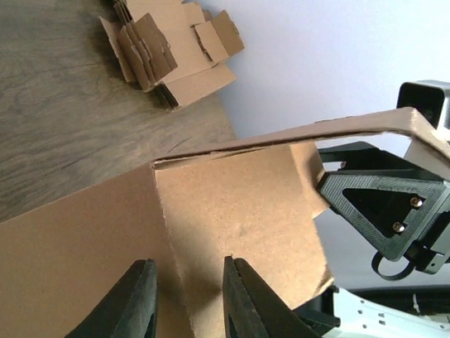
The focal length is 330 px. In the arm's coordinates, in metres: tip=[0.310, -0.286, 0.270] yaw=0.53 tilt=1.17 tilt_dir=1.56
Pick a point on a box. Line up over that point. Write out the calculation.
Box: at (15, 285)
Going straight down, the gripper lands at: (174, 279)
Error right in the picture ≈ -0.004 m
Error up in the picture ≈ 0.006 m
Picture right, in the arm's axes = (cos(yaw), sin(yaw)) = (cos(0.53), sin(0.53)) = (0.863, 0.506)
Picture up, in the arm's axes = (-sin(yaw), cos(yaw)) = (-0.506, 0.863)
Move = error right · picture right + error up · picture up = -0.004 · (0.863, 0.506) + 0.006 · (-0.506, 0.863) = (-0.006, 0.003) m
Target = tip + move = (0.310, -0.286) + (-0.006, 0.003) = (0.304, -0.283) m
Length of the move = √((-0.006)² + 0.003²) = 0.007 m
Lined up before the move (within 0.02 m)? 0.007 < 0.02, so yes
